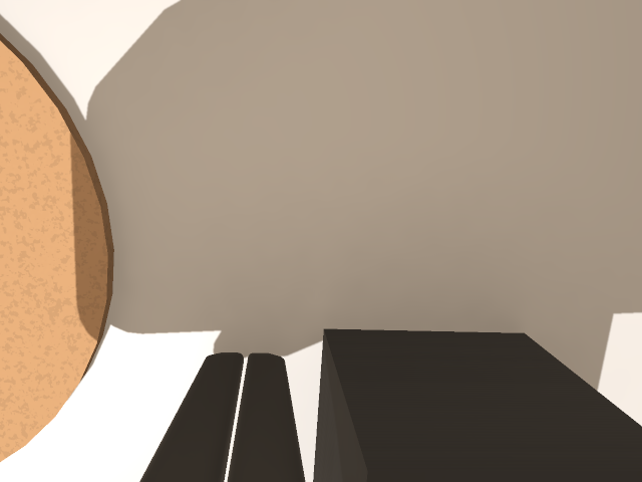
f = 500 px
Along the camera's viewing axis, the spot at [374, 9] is 8.9 centimeters out.
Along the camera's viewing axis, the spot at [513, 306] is 10.6 centimeters out.
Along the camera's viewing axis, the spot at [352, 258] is 10.0 centimeters out.
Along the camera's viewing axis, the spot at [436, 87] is 9.4 centimeters out.
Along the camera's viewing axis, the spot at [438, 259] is 10.2 centimeters out.
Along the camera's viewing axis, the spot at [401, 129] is 9.5 centimeters out.
